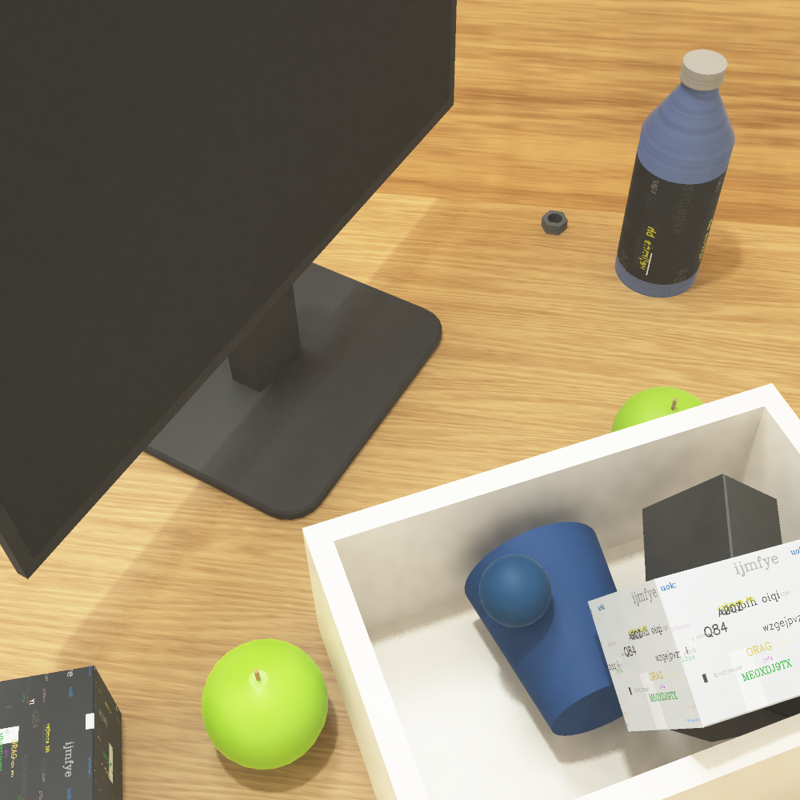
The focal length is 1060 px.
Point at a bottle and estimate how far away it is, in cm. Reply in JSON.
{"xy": [677, 182], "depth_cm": 76.9}
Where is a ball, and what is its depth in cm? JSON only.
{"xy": [515, 590], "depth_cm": 56.7}
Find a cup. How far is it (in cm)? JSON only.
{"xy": [563, 632], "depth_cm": 58.9}
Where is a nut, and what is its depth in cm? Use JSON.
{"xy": [554, 218], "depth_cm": 91.6}
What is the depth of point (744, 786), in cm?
53.2
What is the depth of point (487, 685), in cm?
65.3
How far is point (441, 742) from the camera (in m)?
0.631
